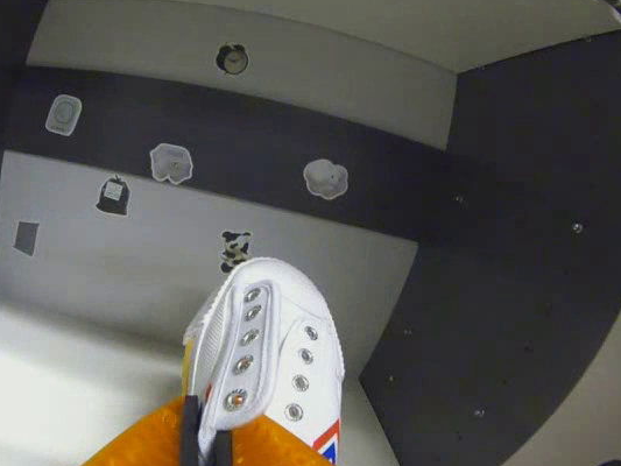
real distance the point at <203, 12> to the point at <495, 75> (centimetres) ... 30.8
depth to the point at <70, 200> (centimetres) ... 33.8
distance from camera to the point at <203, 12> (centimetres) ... 31.5
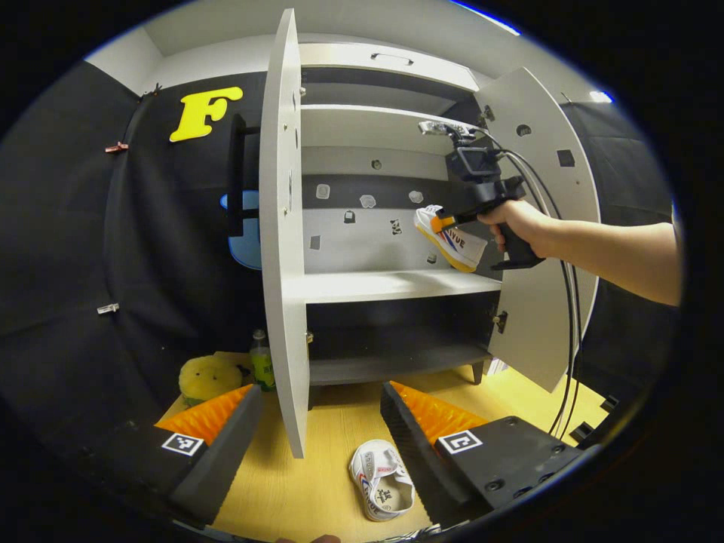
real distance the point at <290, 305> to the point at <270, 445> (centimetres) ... 38.0
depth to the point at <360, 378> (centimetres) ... 43.9
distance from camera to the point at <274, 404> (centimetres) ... 47.3
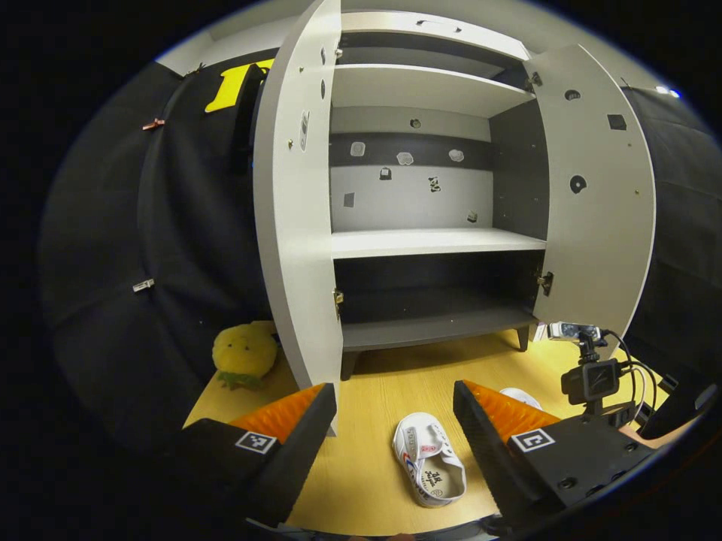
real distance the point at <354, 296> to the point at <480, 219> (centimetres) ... 46.5
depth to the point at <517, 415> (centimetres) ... 7.9
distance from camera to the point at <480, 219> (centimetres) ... 66.5
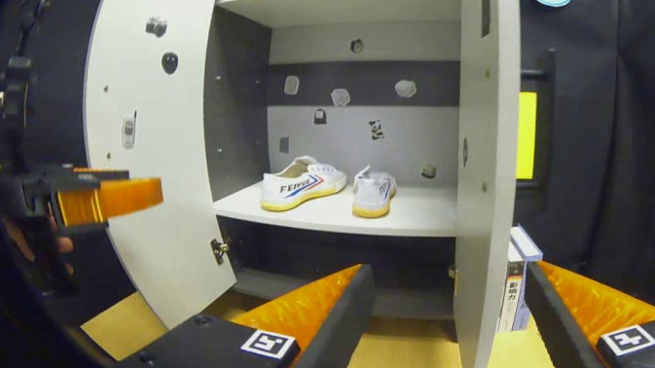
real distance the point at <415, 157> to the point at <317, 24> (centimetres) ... 45.0
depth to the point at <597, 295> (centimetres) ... 7.9
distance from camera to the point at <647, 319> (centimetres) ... 5.2
